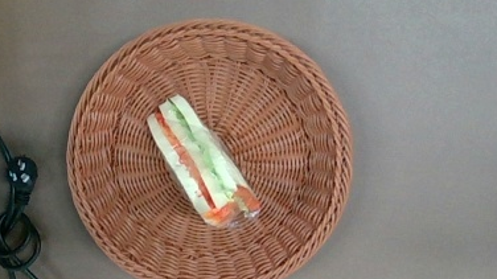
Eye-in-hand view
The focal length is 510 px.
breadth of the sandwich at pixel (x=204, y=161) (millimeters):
53
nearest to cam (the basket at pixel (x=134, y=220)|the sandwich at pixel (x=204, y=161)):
sandwich
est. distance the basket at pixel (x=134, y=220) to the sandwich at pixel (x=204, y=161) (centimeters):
14.4
